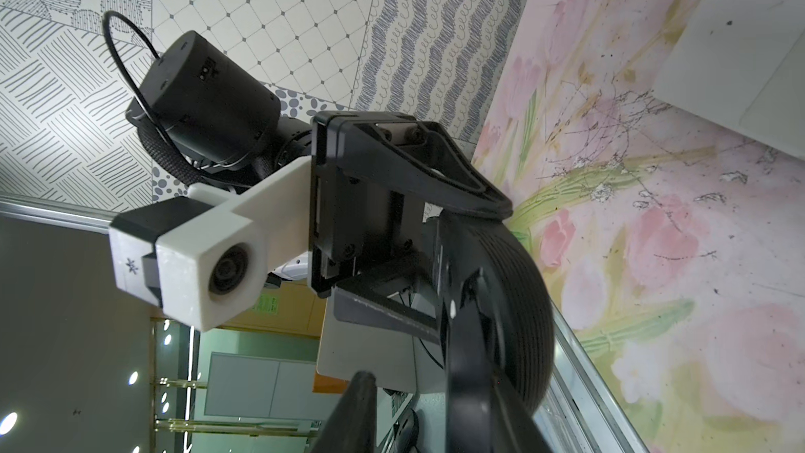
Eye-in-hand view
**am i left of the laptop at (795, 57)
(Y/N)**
Y

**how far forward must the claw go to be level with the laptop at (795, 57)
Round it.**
Something like 6 inches.

